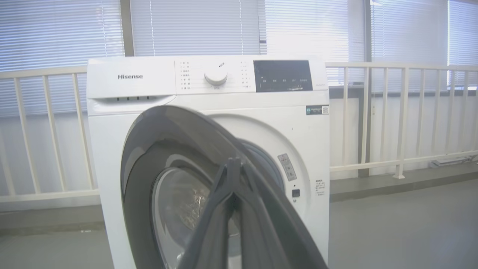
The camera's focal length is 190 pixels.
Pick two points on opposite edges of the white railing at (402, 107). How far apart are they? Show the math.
Actual span ≈ 89.4 cm
Opposite edges: (402, 64), (402, 178)
Span in the image = 178 - 64 = 114 px
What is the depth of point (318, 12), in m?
1.269
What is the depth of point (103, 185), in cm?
42.6
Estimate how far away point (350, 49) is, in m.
1.334
